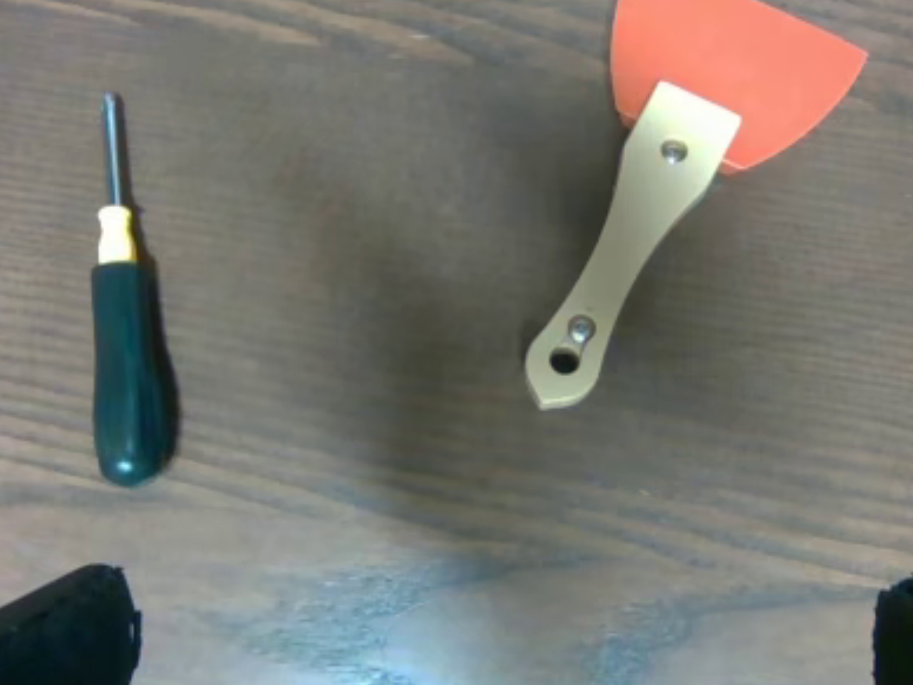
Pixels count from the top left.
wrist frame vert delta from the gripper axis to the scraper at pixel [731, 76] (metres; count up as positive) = +0.037
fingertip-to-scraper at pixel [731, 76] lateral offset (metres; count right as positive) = +0.084
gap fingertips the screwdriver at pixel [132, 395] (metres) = 0.199
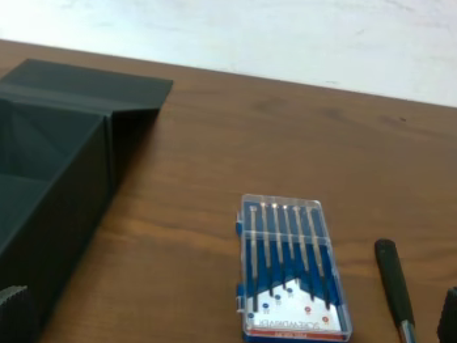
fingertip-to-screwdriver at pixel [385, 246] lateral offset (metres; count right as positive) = +0.122
